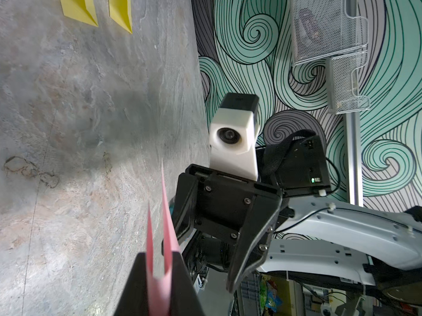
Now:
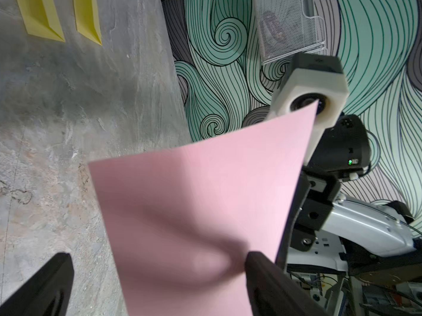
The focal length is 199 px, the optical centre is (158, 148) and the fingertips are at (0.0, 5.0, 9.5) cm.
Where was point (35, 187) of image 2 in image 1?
[62, 172]
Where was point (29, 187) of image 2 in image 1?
[57, 171]
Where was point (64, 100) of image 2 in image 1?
[93, 86]
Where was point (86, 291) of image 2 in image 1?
[103, 281]
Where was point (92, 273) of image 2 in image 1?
[110, 263]
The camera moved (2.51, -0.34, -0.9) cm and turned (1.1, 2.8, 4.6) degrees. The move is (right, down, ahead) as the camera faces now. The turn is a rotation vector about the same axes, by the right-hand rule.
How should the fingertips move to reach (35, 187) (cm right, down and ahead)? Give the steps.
Same point in image 1: (62, 172)
Lens distortion: small
Without the rotation = (62, 172) rotated by (-1.1, -2.8, -4.6) degrees = (52, 185)
Parallax in x = 52 - 35 = 17 px
Pixels from centre = 52 - 158 = -106 px
Depth = (focal length · move right - pixels from centre · move ahead) / parallax = (199 · 2.51 - (-106) · (-0.9)) / 17 = (499.49 - 95.4) / 17 = 404.09 / 17 = 23.8 cm
Right of the camera ≈ -14.8 cm
Down from the camera ≈ 4.3 cm
From the fingertips = (right, down, depth) - fingertips = (-14.8, 4.3, 23.8) - (0.0, 5.0, 9.5) = (-14.8, -0.7, 14.3) cm
Between the fingers? no
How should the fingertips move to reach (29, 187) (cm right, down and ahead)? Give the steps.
Same point in image 1: (57, 171)
Lens distortion: small
Without the rotation = (57, 171) rotated by (-1.1, -2.8, -4.6) degrees = (47, 184)
Parallax in x = 47 - 29 = 18 px
Pixels from centre = 47 - 158 = -111 px
Depth = (focal length · move right - pixels from centre · move ahead) / parallax = (199 · 2.51 - (-111) · (-0.9)) / 18 = (499.49 - 99.9) / 18 = 399.59 / 18 = 22.2 cm
Right of the camera ≈ -14.4 cm
Down from the camera ≈ 4.0 cm
From the fingertips = (right, down, depth) - fingertips = (-14.4, 4.0, 22.2) - (0.0, 5.0, 9.5) = (-14.4, -1.0, 12.7) cm
Between the fingers? no
